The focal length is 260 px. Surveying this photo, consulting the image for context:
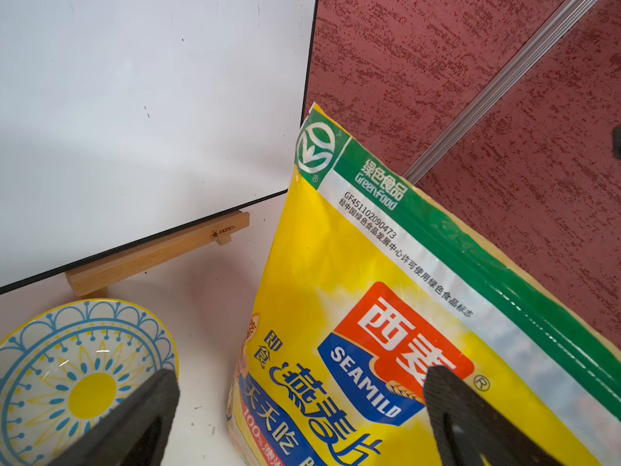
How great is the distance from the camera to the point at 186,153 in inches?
10.38

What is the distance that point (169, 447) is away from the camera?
0.229 m

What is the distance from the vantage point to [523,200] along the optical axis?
616 millimetres

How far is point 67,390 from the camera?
20.8 centimetres

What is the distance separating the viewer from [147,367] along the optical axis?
9.20 inches

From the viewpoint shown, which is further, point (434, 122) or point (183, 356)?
point (434, 122)

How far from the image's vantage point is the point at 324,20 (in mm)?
422

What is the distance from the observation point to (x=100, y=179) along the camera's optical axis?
0.212m

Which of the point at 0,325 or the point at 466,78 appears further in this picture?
the point at 466,78

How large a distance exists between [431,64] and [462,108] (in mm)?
201

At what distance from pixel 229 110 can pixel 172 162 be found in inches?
3.29

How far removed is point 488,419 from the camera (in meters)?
0.070

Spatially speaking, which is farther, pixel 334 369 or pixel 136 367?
pixel 136 367

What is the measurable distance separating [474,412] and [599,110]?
2.413 ft

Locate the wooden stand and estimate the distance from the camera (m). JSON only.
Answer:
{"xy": [157, 254], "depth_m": 0.260}

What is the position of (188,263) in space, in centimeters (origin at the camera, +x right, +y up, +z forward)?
(-15.7, -3.6, 33.0)

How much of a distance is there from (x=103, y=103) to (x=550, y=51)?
2.735 feet

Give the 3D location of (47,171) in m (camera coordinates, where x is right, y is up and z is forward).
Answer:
(-0.192, 0.042, 0.183)
